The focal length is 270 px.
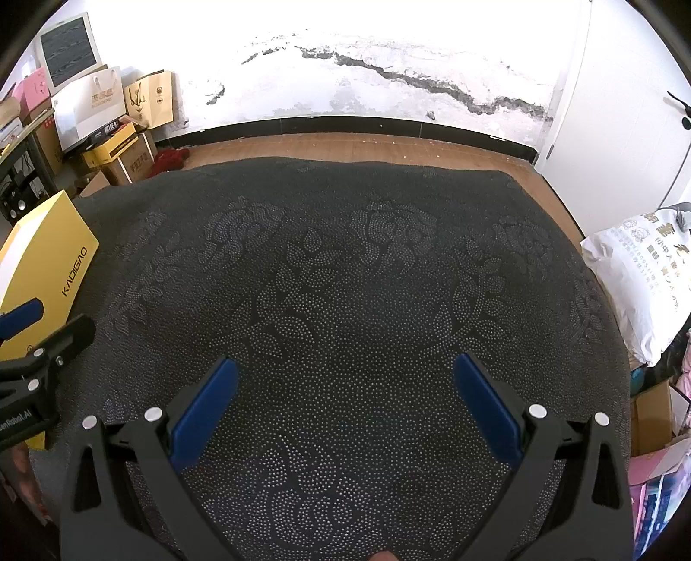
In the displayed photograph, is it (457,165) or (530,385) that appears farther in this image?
(457,165)

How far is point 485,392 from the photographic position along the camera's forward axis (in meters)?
0.087

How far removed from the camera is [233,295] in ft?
0.701

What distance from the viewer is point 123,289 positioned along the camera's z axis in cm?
21.3

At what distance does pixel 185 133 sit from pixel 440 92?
60.33 inches

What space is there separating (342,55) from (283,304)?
53.88 inches

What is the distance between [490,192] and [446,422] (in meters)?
0.300

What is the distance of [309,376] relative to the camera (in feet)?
0.583

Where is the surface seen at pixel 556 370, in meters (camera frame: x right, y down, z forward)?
(0.186, 0.079, 0.172)

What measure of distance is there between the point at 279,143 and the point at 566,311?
1444 mm

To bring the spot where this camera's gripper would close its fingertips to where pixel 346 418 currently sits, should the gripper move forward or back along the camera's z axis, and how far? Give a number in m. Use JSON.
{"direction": "forward", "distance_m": 0.032}

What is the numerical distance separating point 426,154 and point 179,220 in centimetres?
126.9

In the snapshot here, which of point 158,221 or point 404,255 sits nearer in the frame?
point 404,255

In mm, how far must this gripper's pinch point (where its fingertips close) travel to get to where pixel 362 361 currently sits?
60

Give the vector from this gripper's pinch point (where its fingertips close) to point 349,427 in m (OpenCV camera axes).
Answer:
(0.000, 0.060, 0.028)

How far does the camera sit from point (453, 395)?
16.9 cm

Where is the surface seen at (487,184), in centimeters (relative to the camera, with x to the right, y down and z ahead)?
(20.2, -14.2, 32.5)

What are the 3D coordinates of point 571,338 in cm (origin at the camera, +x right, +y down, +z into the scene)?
(22.2, 5.5, 18.9)

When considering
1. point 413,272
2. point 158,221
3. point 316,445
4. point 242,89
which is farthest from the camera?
point 242,89

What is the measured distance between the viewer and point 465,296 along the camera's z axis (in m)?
0.216

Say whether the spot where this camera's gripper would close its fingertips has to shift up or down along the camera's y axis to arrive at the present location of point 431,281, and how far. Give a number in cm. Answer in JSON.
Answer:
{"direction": "up", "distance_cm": 3.8}

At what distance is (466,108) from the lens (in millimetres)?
1130

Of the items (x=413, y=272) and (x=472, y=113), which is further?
(x=472, y=113)

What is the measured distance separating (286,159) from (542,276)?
0.366 m

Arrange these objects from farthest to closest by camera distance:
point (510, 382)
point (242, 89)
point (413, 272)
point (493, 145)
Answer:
point (493, 145) → point (242, 89) → point (413, 272) → point (510, 382)

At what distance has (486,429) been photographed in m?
0.080

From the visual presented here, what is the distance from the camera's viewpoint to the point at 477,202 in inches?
11.64
